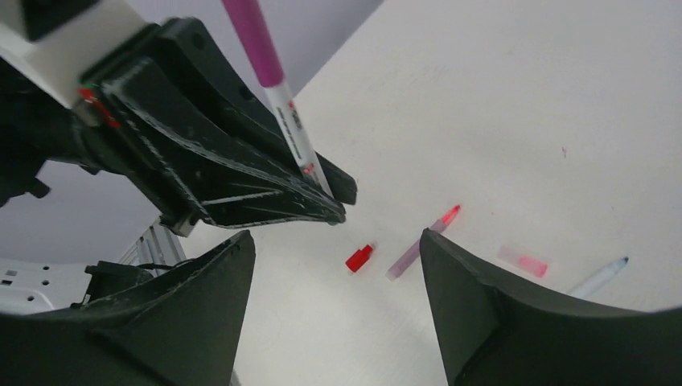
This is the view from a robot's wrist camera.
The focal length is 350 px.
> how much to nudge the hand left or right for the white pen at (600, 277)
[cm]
20.1 cm to the right.
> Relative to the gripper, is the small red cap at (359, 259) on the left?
No.
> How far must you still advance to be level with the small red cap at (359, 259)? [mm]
112 mm.
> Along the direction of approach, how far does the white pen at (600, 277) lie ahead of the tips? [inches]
1.5 in.
